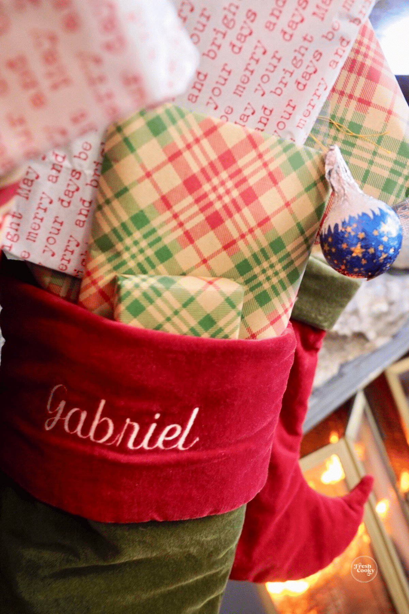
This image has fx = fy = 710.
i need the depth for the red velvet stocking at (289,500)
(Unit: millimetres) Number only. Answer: 703
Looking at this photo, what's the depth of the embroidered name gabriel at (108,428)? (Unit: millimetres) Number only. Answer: 489
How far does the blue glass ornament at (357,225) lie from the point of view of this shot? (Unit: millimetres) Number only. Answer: 477
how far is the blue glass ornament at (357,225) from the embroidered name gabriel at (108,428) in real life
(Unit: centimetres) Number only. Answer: 21.8
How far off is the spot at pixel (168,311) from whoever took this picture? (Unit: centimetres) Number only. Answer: 49.0
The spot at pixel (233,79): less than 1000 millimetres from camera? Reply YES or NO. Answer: YES
